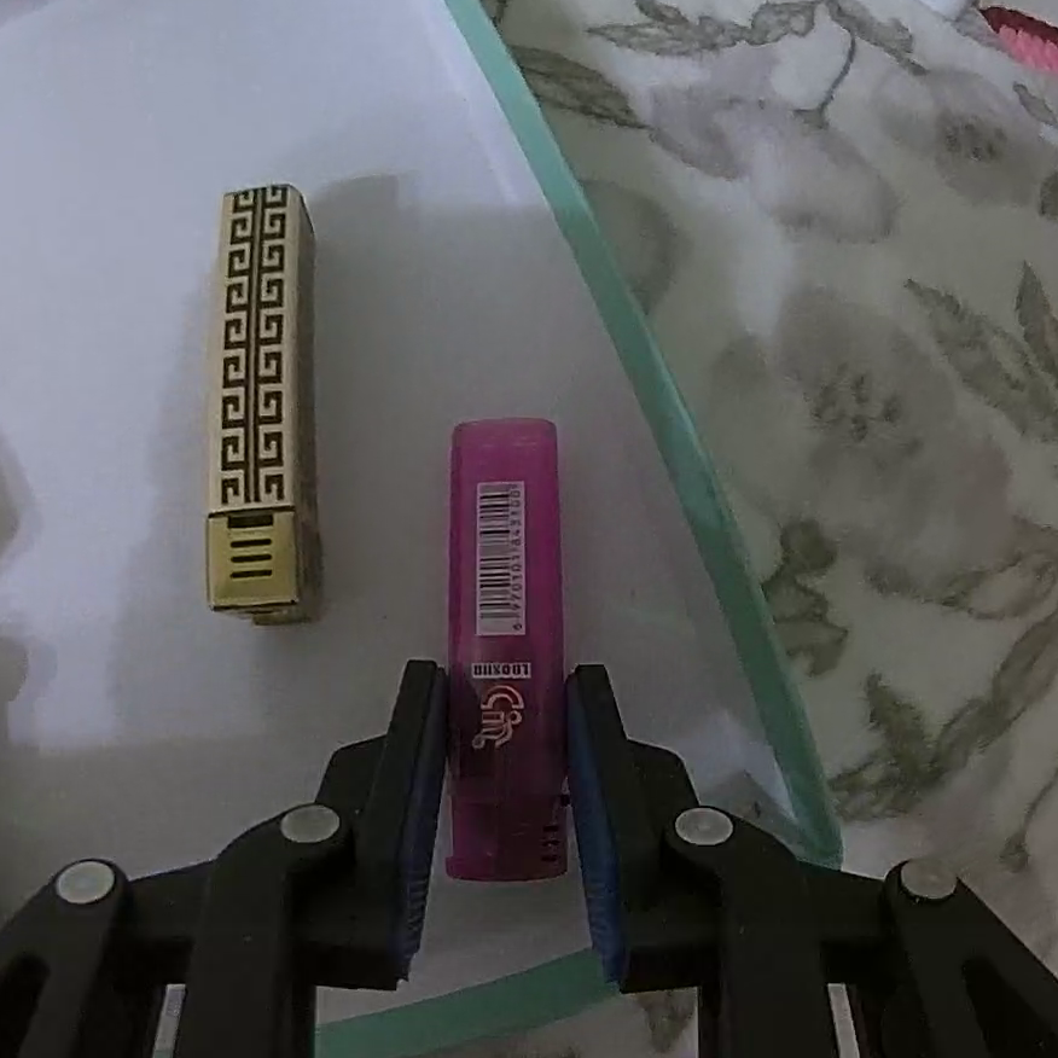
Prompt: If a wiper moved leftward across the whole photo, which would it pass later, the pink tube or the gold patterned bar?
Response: The gold patterned bar.

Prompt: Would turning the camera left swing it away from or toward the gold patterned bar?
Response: Toward.

